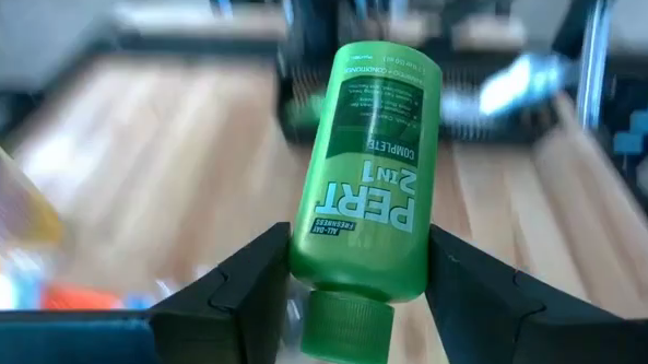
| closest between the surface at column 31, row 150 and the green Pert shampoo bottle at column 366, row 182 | The green Pert shampoo bottle at column 366, row 182 |
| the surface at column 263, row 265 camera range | 3.0 inches |
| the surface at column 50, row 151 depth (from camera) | 16.7 inches |
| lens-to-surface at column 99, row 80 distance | 20.7 inches |
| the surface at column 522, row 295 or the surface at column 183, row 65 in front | The surface at column 522, row 295 |
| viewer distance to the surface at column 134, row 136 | 17.5 inches |
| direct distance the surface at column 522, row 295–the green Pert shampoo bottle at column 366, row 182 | 1.8 inches |
